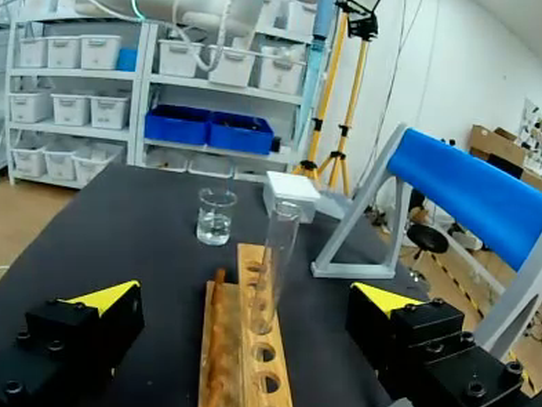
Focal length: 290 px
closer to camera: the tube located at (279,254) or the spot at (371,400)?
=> The tube located at (279,254).
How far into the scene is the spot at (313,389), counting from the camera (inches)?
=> About 10.8 in.
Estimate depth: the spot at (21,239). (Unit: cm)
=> About 127.0 cm.
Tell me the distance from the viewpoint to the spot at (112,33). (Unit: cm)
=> About 176.7 cm.
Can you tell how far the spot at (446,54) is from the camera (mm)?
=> About 2315 mm.
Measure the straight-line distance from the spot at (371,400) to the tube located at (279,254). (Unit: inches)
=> About 9.0 in.
